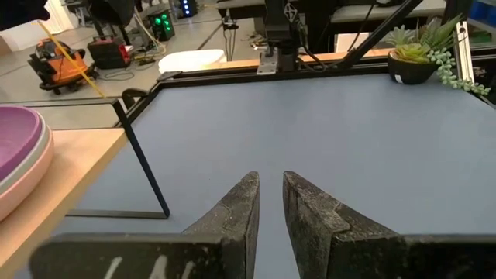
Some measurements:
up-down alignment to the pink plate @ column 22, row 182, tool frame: 3 cm down.
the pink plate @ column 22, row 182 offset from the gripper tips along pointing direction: 6 cm.
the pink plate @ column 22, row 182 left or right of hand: Left.
